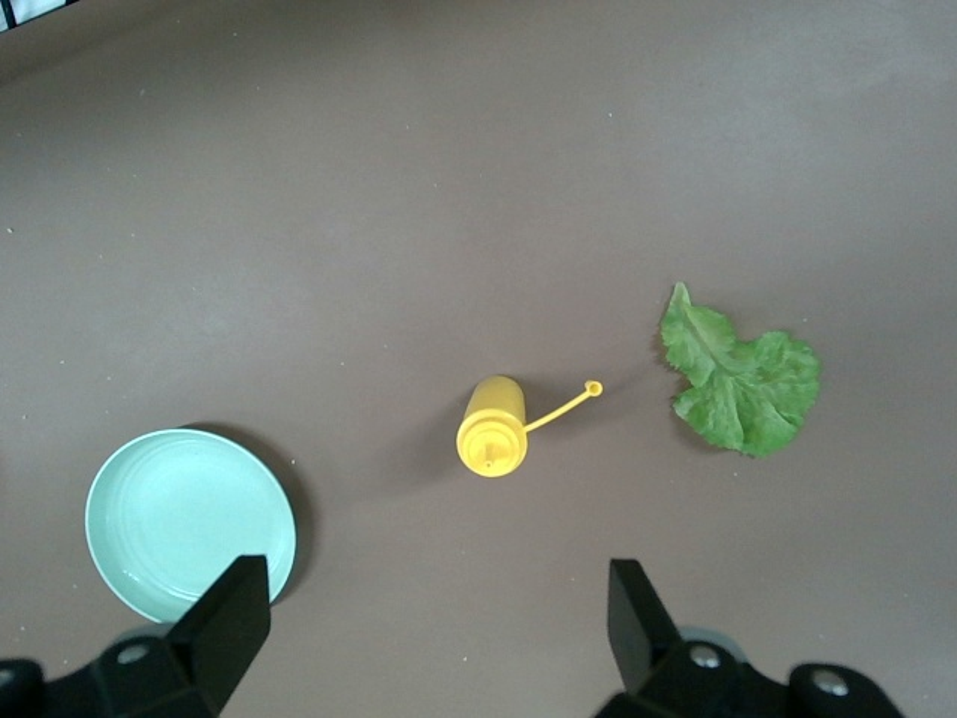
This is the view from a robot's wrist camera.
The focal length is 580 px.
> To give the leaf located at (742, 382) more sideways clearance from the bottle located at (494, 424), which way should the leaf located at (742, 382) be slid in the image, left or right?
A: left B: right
B
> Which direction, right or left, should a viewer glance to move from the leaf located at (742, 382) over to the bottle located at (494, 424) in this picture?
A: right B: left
B
